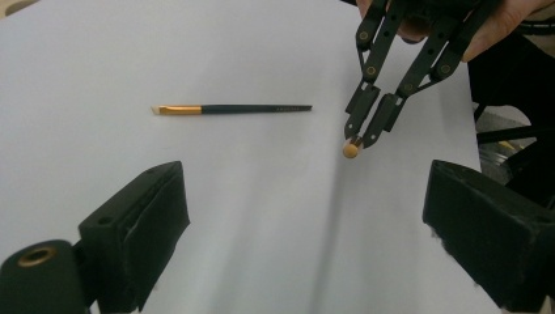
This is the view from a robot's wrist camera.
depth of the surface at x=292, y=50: 344mm.
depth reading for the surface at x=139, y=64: 277mm.
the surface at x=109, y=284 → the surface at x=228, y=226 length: 144mm.
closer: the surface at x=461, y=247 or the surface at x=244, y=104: The surface at x=461, y=247.
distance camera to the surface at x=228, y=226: 204mm.
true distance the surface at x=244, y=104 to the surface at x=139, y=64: 110mm.
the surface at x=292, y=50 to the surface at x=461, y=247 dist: 310mm.
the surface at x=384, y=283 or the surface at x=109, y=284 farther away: The surface at x=384, y=283.
